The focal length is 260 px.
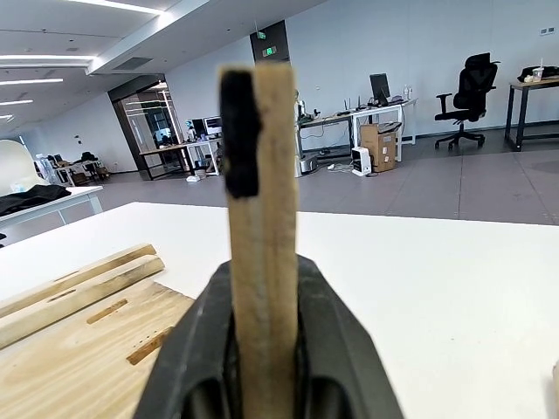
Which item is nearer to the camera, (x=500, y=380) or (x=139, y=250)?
(x=500, y=380)

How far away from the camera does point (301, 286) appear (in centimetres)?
7.0

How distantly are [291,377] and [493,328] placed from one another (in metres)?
0.230

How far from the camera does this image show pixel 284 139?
53mm

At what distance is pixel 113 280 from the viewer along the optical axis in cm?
35.4

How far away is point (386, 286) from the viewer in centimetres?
27.9

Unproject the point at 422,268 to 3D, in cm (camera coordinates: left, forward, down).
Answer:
(-16.2, 29.4, 4.1)

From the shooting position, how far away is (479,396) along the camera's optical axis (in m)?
0.168

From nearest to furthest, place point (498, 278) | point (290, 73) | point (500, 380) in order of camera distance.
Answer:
point (290, 73)
point (500, 380)
point (498, 278)

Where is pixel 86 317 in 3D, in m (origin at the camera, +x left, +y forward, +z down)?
(0.204, 0.285, 0.092)

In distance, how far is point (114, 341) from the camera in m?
0.238

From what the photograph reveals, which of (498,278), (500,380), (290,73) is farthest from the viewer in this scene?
(498,278)

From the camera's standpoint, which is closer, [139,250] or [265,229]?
[265,229]

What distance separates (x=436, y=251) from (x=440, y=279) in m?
0.055

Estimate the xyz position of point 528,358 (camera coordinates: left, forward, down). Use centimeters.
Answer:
(-17.9, 18.4, 9.0)

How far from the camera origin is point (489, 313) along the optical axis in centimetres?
22.4

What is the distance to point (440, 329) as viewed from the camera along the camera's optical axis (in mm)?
219

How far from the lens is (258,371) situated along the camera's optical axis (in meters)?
0.061

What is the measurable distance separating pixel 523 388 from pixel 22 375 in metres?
0.381

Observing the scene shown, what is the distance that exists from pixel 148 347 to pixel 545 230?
0.445 meters

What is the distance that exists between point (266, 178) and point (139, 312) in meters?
0.268

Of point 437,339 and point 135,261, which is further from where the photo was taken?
point 135,261

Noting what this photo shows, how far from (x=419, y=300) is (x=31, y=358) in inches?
14.38
